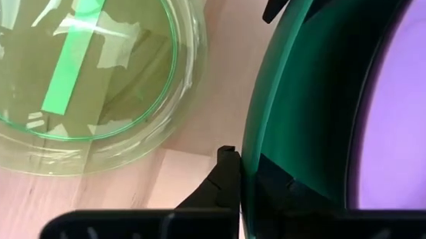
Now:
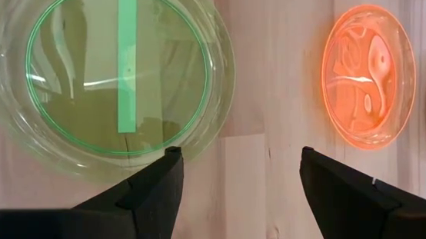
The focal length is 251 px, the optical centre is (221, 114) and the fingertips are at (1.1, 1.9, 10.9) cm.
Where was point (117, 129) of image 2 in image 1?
[41, 105]
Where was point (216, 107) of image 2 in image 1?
[166, 118]
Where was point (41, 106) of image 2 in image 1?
out of view
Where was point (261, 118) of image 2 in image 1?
[213, 141]
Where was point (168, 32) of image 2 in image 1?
[143, 16]
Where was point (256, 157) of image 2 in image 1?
[194, 178]
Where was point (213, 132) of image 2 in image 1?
[155, 140]
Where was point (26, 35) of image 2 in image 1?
out of view
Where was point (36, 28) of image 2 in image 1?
out of view
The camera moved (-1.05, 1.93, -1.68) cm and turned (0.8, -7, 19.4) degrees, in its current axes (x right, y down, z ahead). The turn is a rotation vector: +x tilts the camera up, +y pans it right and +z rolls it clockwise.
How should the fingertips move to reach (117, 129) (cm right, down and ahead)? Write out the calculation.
In image 1: (41, 105)
Lens distortion: small
With the camera's turn undone = (41, 105) rotated by (-0.8, 7, -19.4) degrees = (90, 160)
Parallax in y = 160 - 129 = 31 px
Pixels from centre = 160 - 114 = 46 px
Depth = (focal length * move down - pixels from centre * move ahead) / parallax = (251 * 1.93 - 46 * (-1.68)) / 31 = (484.43 - (-77.28)) / 31 = 561.71 / 31 = 18.1 cm
Right of the camera = (x - centre x) * depth / focal length = (117 - 221) * 18.1 / 251 = -7.5 cm
Down from the camera = (y - centre y) * depth / focal length = (129 - 114) * 18.1 / 251 = 1.1 cm
From the fingertips = (right, down, depth) - fingertips = (-7.5, 1.1, 18.1) - (1.1, 1.9, 10.9) = (-8.6, -0.8, 7.2) cm
Would closing now pinch that exact spot? no
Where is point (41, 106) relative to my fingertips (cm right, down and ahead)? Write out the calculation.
In image 1: out of view, so can't triangulate
Depth: about 15.8 cm
Right of the camera = (x - centre x) * depth / focal length = (41 - 221) * 15.8 / 251 = -11.3 cm
Down from the camera = (y - centre y) * depth / focal length = (106 - 114) * 15.8 / 251 = -0.5 cm
From the fingertips = (right, down, depth) - fingertips = (-11.3, -0.5, 15.8) - (1.1, 1.9, 10.9) = (-12.4, -2.4, 4.9) cm
Would closing now pinch that exact spot? no
